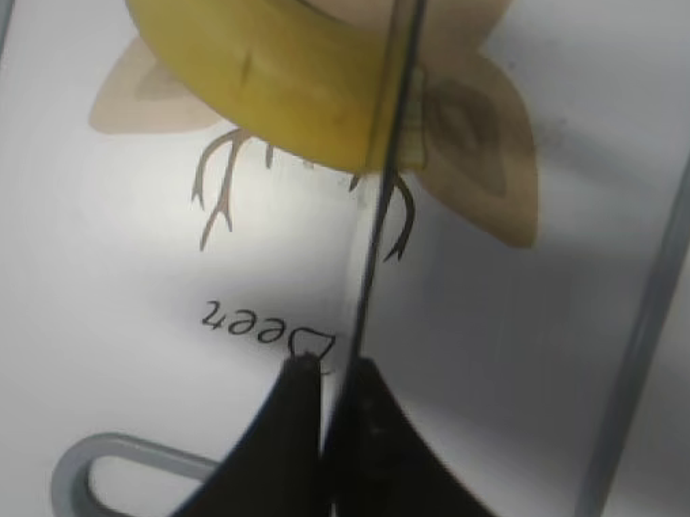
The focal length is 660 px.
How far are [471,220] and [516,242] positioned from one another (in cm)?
1.5

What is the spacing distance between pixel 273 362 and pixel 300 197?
5.1cm

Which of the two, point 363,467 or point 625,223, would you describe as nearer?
point 363,467

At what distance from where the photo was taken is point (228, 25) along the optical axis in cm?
16.0

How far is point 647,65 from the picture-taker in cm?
19.2

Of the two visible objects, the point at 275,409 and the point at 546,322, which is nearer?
the point at 275,409

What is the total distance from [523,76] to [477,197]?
0.04 m

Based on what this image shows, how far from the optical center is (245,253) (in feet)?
0.65

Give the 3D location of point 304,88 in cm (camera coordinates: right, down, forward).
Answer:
(-1.0, -4.2, 16.3)

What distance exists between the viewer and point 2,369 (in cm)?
20.3

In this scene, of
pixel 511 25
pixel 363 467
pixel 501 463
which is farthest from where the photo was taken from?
pixel 501 463

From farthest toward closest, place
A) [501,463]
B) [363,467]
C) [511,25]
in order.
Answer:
1. [501,463]
2. [511,25]
3. [363,467]

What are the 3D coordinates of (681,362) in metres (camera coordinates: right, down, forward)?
(0.103, 0.032, 0.211)

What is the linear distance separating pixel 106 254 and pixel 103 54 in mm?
58

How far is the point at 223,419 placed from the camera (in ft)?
0.68

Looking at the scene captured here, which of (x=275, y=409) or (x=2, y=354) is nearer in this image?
(x=275, y=409)

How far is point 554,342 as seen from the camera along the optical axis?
20.4 centimetres

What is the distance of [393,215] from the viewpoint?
0.20m

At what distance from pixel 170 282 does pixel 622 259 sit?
13.4 cm

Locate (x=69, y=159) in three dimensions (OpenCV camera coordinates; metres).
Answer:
(-0.080, -0.029, 0.192)

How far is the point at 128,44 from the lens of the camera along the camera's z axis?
0.19 m

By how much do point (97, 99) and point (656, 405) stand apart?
7.54 inches

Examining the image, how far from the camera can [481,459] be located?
0.21 metres
